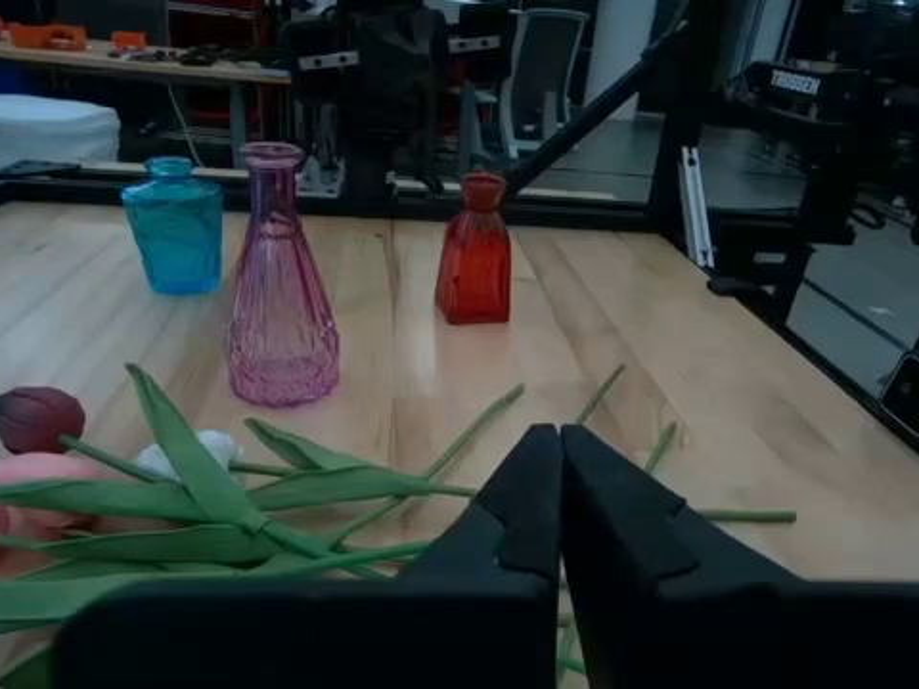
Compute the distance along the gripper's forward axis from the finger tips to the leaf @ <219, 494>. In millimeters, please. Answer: 136 millimeters
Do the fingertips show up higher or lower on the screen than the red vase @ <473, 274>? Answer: lower
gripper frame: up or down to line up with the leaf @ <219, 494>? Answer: down
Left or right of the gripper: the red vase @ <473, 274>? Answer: left
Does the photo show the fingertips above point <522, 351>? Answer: no
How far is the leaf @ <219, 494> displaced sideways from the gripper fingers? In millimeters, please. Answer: left: 138 millimeters
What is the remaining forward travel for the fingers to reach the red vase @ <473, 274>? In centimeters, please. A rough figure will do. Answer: 38 centimeters
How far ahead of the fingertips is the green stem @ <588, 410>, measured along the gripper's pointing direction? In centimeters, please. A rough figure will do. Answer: 27 centimeters
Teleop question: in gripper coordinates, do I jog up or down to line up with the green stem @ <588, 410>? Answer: down
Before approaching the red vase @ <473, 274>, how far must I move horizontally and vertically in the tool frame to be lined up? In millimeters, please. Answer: left: 39 millimeters / down: 54 millimeters
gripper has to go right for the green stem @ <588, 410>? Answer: yes
